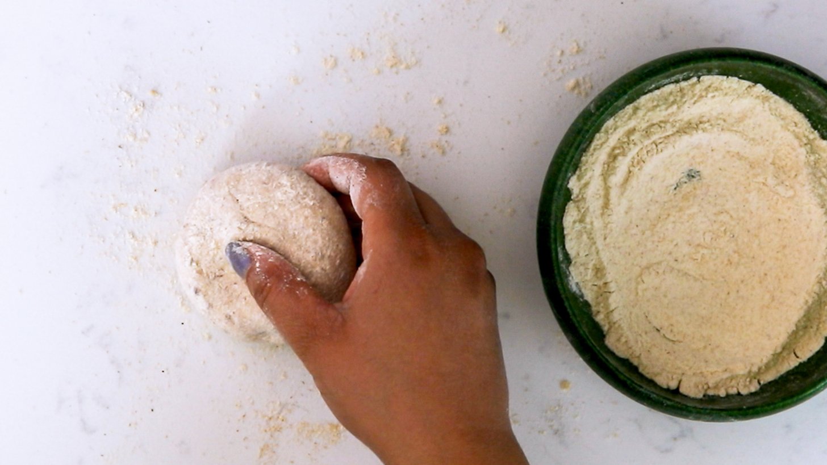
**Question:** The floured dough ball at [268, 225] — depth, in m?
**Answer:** 0.433

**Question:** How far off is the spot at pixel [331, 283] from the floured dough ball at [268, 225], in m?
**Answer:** 0.046

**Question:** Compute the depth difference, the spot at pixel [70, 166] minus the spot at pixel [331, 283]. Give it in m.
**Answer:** 0.066

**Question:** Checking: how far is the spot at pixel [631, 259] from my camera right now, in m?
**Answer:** 0.445

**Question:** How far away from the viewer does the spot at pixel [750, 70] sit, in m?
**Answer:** 0.438

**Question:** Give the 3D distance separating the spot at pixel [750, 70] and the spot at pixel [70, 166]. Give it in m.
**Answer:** 0.402

